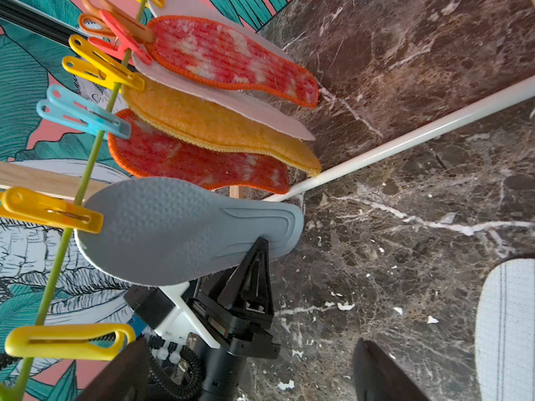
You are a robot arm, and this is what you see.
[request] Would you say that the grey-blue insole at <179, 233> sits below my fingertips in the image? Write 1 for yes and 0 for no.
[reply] 0
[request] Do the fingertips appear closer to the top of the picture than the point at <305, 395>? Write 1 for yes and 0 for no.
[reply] 1
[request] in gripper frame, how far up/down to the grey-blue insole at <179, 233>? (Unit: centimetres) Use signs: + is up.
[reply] -4
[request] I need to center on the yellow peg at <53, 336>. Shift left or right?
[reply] left
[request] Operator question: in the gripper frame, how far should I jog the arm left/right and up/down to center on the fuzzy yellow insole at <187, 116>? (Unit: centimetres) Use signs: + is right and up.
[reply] (-5, 4)
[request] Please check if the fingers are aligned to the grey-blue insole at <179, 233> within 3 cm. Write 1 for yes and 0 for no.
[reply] 0
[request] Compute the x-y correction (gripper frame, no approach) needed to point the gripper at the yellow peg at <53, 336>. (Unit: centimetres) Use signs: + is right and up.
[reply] (-11, -5)
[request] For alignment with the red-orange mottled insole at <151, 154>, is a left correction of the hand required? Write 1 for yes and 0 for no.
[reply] 1
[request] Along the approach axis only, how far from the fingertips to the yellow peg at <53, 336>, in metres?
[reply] 0.04
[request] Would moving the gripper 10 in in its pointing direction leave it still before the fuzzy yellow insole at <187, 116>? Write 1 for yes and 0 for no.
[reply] 0
